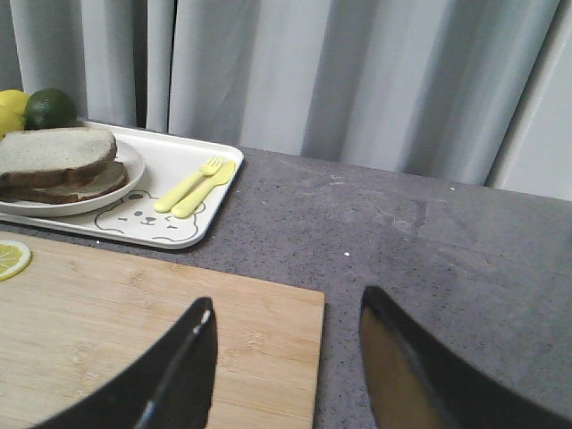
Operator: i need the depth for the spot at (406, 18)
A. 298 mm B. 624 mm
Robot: B
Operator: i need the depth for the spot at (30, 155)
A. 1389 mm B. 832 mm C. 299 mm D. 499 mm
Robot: D
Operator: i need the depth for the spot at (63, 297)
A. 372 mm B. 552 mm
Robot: A
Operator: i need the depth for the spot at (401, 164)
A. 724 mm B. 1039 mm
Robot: A
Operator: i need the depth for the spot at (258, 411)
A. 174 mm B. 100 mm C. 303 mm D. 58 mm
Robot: C
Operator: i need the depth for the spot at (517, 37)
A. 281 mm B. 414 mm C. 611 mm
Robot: C
